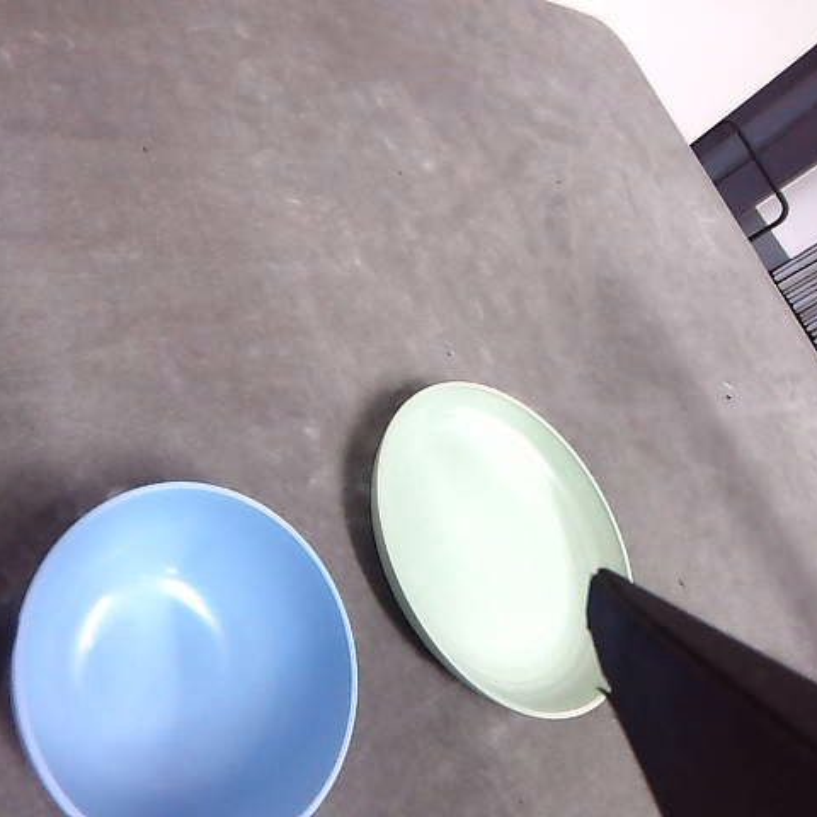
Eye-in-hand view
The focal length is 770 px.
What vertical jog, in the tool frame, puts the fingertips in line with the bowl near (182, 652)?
It's 145 millimetres down.
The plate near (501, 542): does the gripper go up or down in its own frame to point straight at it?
It's down in the gripper's frame.
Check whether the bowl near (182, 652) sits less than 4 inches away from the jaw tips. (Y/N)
N
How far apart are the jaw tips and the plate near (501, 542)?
That's about 372 millimetres.
